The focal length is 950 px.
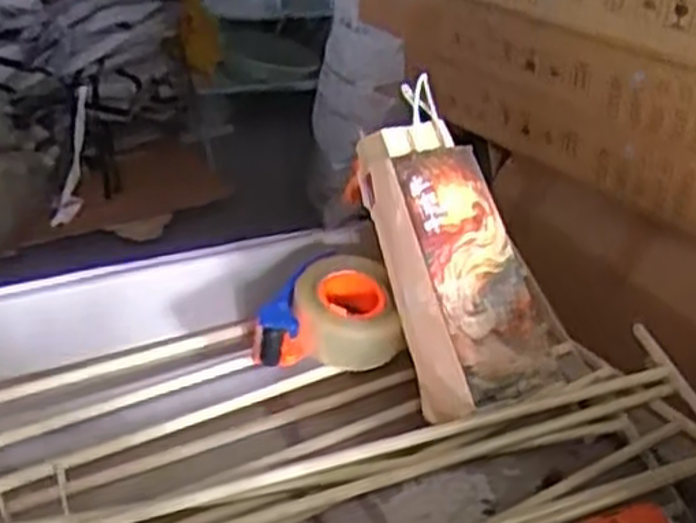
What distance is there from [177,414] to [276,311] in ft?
0.521

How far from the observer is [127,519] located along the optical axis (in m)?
0.894

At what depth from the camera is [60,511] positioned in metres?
0.926

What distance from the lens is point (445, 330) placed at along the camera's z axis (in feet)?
3.381

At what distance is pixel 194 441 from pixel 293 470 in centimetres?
13.0

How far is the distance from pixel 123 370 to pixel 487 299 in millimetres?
409

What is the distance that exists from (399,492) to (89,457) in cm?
32.6

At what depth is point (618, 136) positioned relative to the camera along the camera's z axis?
1375 millimetres

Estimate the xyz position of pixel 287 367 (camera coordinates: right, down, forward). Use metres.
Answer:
(-0.068, 0.120, 1.073)

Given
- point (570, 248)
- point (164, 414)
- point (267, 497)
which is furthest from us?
point (570, 248)

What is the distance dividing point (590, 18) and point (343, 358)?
2.127 feet

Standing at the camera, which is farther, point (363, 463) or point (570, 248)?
point (570, 248)

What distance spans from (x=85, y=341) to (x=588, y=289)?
0.889 metres

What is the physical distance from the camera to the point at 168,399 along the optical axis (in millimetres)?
1045

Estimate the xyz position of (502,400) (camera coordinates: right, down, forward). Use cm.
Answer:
(16.7, 15.0, 102.1)

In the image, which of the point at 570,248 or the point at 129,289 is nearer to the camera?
the point at 129,289

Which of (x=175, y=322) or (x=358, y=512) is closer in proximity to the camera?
(x=358, y=512)

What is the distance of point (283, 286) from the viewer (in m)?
1.119

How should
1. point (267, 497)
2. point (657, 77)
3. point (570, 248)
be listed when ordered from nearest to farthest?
point (267, 497) → point (657, 77) → point (570, 248)

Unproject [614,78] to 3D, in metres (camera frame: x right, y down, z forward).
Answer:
(0.365, -0.250, 1.294)

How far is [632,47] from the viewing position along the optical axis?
1283 millimetres

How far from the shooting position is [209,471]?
1.026m

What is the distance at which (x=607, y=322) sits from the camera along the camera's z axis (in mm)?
1580
